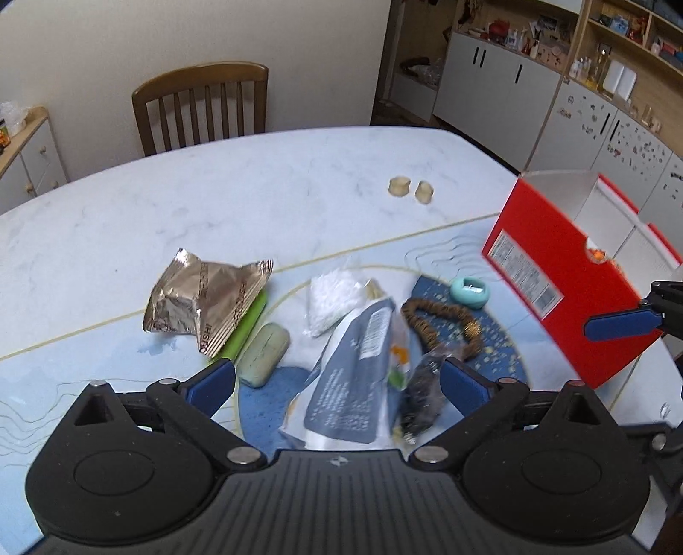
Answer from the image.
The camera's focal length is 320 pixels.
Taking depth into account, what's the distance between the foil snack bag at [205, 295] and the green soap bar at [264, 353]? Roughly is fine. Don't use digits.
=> Sixty millimetres
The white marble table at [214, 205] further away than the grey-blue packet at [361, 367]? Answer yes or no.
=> Yes
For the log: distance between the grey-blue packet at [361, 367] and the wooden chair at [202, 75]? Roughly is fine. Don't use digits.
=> One thousand thirty-three millimetres
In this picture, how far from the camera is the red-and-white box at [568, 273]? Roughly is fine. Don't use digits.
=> Two hundred forty-six millimetres
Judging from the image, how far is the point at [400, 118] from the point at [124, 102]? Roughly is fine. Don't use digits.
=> Two thousand four hundred seventy-five millimetres
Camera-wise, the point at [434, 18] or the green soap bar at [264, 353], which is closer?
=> The green soap bar at [264, 353]
